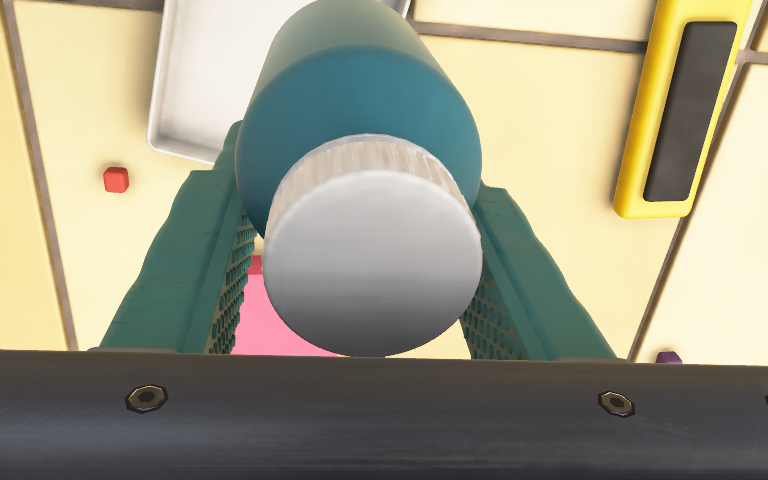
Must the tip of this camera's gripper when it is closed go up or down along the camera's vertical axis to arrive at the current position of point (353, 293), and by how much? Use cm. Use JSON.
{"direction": "down", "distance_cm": 3.7}

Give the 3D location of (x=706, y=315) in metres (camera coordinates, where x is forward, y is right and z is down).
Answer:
(0.549, 0.297, 0.069)

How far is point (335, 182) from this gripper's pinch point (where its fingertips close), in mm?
115

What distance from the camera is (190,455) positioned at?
6.4 cm

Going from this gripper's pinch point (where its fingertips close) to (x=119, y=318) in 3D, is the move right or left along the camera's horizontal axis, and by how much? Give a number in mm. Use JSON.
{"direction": "left", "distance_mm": 31}

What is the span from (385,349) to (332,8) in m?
0.108

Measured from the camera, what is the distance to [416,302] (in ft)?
0.344

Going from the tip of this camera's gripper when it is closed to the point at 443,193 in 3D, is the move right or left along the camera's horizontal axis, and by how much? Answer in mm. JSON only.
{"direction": "right", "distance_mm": 23}

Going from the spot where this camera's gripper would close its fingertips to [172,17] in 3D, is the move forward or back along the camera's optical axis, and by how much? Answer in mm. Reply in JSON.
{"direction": "forward", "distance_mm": 164}

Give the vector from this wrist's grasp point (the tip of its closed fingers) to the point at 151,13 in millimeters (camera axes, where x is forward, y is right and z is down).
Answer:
(176, -136, -117)

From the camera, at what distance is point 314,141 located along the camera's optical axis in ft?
0.377

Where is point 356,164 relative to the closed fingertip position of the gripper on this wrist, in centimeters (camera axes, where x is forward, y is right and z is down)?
(-11.2, 0.9, 1.6)

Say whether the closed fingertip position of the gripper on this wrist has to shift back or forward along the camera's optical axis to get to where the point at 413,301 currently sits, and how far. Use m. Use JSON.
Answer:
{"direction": "back", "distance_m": 0.101}

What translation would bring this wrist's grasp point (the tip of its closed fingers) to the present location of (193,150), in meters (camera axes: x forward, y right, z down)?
(0.203, -0.117, -0.034)

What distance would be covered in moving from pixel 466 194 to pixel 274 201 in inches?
1.82

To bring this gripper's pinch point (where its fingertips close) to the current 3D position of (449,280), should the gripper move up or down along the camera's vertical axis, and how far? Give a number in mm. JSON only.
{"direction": "down", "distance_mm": 35}

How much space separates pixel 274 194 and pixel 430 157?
0.110 ft

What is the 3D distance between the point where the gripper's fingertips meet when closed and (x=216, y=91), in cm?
23.5

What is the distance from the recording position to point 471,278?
0.104 meters

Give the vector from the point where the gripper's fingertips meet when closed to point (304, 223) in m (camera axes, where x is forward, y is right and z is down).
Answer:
(-0.111, 0.001, 0.025)
